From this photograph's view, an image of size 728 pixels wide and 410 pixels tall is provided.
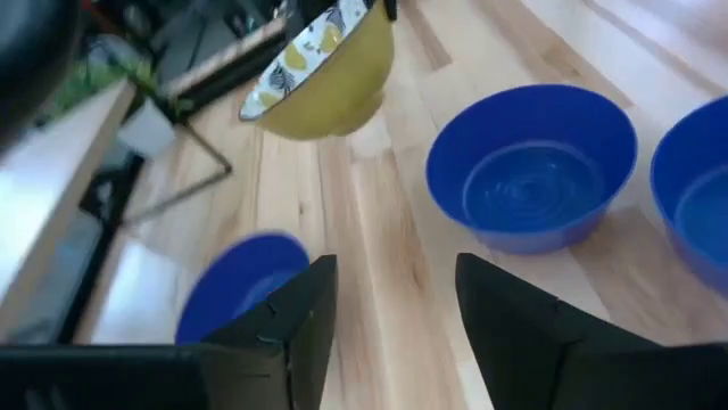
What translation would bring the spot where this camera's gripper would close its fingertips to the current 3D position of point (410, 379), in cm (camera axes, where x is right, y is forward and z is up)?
(1.7, 11.9, -8.7)

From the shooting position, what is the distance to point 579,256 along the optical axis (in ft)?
0.74

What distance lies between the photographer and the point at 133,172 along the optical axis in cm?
58.7

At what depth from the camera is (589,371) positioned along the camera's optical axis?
0.174 feet

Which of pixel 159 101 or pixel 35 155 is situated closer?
pixel 35 155

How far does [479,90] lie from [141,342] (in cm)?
40.8

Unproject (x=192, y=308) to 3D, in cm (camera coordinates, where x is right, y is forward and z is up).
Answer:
(-13.7, 28.8, -7.8)

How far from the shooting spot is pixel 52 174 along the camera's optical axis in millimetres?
289

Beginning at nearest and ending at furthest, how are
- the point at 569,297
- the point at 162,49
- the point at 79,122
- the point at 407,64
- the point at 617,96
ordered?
the point at 569,297, the point at 617,96, the point at 79,122, the point at 407,64, the point at 162,49

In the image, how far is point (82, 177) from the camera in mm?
274

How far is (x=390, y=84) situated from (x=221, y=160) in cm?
23.1

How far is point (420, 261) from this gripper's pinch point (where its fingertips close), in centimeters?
16.8

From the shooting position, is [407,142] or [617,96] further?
[407,142]

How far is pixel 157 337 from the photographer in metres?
0.35

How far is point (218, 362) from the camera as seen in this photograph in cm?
3.7

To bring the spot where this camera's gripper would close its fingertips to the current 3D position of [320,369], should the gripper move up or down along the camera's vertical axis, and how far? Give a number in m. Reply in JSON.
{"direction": "down", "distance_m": 0.017}

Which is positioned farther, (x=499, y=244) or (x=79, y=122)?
(x=79, y=122)

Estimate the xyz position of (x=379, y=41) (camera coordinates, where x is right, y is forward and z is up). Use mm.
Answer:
(7, 214, 97)

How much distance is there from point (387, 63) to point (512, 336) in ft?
0.62

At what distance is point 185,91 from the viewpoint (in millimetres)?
656

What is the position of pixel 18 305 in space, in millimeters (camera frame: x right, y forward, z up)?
(-195, 205, -54)

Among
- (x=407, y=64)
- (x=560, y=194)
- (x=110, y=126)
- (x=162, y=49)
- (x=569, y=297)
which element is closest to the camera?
(x=569, y=297)

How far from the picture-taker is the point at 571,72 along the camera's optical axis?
0.31 metres

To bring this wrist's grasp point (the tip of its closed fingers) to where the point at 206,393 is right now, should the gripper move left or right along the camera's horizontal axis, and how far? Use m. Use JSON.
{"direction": "left", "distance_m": 0.026}

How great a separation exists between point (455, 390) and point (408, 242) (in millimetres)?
111

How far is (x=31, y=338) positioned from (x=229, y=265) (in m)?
0.29

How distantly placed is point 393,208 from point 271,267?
0.12m
